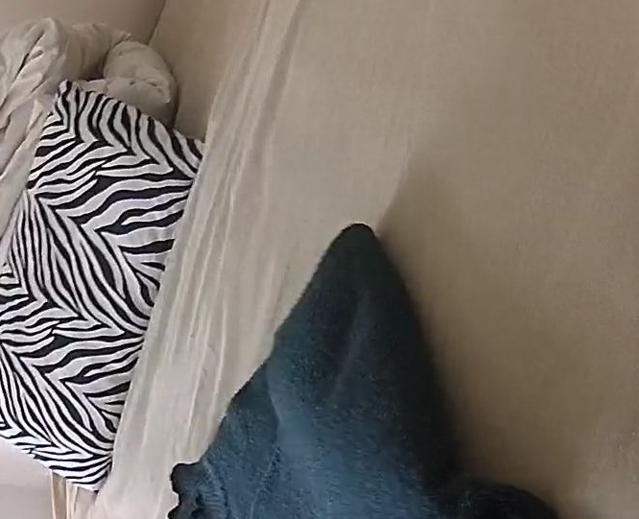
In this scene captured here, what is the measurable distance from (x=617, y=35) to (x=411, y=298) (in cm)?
11.9

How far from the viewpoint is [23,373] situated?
80.0 centimetres

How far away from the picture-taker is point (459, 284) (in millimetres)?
194

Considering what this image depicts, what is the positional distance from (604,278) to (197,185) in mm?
520

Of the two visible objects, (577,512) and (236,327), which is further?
(236,327)

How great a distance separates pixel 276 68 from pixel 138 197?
316mm

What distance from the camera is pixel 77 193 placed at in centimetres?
70.9

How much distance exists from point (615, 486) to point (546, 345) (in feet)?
0.148

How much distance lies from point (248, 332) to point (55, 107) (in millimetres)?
554

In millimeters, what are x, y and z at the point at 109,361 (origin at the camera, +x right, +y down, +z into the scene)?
(-283, 129, 757)

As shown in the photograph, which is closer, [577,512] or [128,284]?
[577,512]

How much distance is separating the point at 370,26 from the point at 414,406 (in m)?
0.210

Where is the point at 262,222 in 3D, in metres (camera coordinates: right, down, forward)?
(-0.036, -0.024, 0.376)

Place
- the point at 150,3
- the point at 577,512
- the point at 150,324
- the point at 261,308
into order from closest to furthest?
the point at 577,512 < the point at 261,308 < the point at 150,324 < the point at 150,3

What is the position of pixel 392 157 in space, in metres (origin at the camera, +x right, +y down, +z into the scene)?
(0.031, -0.045, 0.253)

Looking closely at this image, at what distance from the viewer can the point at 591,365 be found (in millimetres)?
137

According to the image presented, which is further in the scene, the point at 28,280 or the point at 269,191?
the point at 28,280

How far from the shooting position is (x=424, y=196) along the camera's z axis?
8.86 inches

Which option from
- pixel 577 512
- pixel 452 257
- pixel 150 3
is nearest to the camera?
pixel 577 512

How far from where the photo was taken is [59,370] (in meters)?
0.780

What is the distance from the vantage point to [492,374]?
167 mm

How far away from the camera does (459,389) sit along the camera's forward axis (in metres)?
0.179

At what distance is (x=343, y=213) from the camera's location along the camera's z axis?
28.1cm
